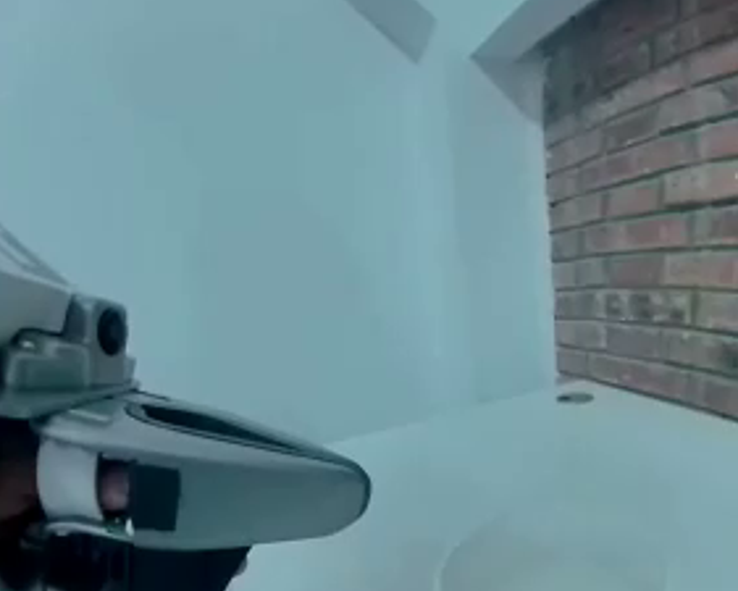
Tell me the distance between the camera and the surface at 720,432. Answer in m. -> 0.33
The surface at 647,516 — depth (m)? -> 0.23
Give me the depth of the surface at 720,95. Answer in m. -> 0.39
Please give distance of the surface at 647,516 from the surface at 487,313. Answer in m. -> 0.56
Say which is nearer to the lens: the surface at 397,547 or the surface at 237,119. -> surface at 397,547
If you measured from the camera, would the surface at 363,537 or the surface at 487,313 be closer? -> surface at 363,537
